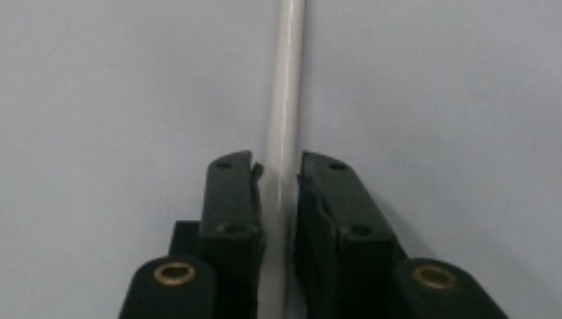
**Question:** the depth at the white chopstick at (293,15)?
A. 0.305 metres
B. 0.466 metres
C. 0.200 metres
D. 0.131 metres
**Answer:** D. 0.131 metres

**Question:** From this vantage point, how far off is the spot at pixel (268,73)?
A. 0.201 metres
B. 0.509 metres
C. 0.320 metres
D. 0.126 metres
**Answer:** D. 0.126 metres

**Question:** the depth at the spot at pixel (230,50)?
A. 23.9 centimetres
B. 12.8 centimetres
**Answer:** B. 12.8 centimetres

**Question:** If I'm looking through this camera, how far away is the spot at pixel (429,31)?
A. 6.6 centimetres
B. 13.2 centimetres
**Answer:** B. 13.2 centimetres

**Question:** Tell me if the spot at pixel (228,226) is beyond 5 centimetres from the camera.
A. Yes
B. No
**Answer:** A. Yes

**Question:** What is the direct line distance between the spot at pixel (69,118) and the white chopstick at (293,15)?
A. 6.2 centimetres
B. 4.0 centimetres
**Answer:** A. 6.2 centimetres

